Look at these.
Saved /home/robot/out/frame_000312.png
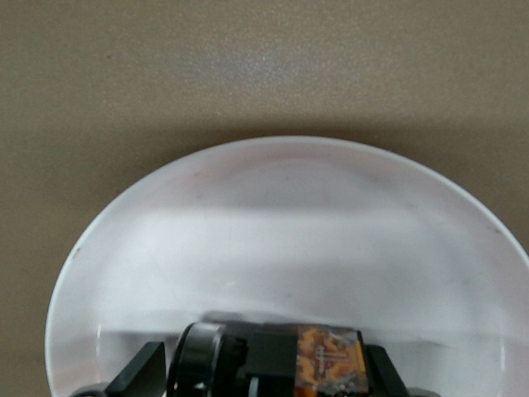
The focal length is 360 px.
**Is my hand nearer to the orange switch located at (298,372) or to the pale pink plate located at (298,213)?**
The orange switch is the closer one.

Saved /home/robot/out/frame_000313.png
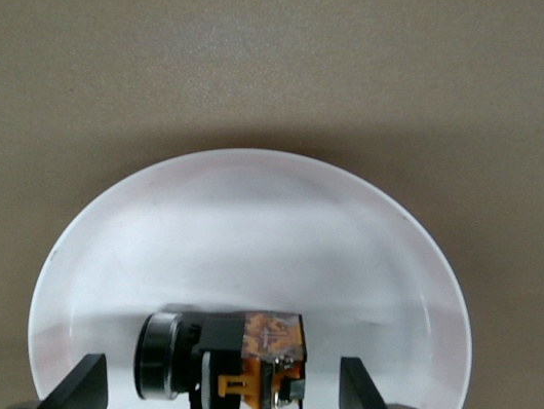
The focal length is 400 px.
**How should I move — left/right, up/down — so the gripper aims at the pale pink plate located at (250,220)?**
Needs 1 cm to the right and 6 cm up to point at the pale pink plate located at (250,220).

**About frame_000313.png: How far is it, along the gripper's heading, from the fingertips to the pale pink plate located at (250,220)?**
The pale pink plate located at (250,220): 1 cm.

